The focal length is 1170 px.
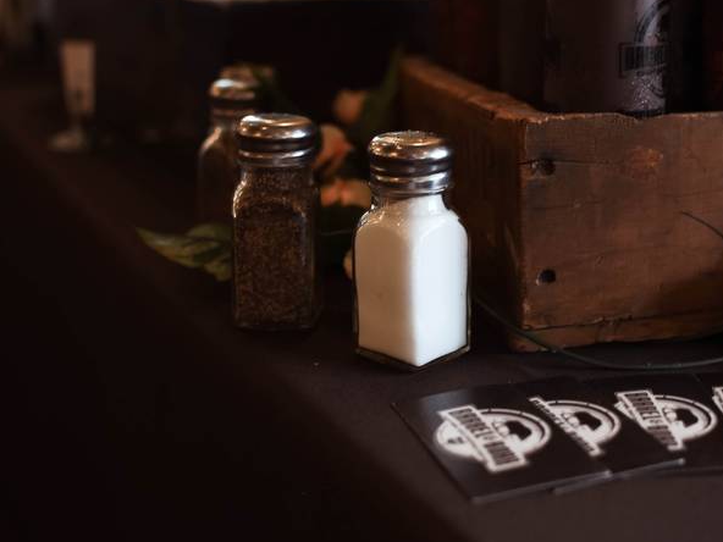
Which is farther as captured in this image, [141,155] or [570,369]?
[141,155]

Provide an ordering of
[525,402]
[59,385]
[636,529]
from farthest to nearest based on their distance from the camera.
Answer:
[59,385], [525,402], [636,529]

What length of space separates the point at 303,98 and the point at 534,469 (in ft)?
2.48

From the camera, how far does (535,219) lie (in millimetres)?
796

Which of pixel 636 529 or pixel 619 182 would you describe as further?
pixel 619 182

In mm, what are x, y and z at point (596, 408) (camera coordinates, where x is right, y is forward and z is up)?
(146, 722, -85)

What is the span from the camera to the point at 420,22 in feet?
4.43

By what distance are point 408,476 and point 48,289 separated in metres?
0.85

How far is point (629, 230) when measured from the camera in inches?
32.1

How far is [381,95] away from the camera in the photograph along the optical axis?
1086mm

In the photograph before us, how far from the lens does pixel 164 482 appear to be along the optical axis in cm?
95

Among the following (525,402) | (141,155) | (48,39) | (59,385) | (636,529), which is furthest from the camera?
(48,39)

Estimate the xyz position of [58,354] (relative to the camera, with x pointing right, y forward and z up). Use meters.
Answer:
(-0.34, 1.33, -0.09)

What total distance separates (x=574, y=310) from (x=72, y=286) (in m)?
0.64

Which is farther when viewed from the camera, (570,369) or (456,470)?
(570,369)

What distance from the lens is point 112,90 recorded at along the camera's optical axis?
5.39ft

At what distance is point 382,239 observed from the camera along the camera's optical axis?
76cm

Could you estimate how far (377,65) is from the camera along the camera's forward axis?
4.39 feet

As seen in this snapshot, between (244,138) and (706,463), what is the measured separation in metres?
0.39

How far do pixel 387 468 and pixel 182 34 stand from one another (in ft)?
2.73

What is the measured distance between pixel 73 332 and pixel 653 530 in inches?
32.3

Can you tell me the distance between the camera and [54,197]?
1.40 m

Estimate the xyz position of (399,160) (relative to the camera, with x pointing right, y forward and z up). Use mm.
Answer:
(25, 747, 71)
